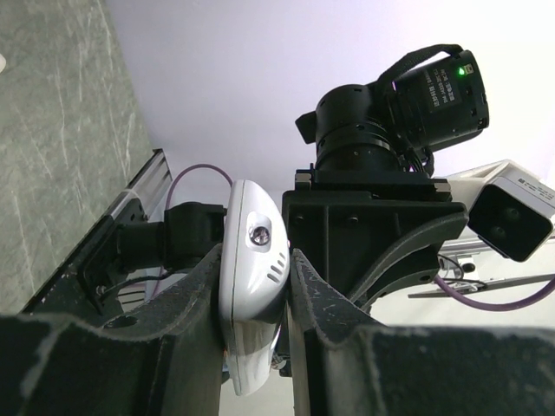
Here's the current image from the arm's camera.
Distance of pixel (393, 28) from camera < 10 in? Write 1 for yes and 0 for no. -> 0
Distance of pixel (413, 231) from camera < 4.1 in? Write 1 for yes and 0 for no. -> 0
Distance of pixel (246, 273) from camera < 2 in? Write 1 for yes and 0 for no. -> 0
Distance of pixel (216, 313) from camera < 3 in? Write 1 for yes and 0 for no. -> 0
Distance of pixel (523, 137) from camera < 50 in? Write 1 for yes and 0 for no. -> 1
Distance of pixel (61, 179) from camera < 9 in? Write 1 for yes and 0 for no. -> 0
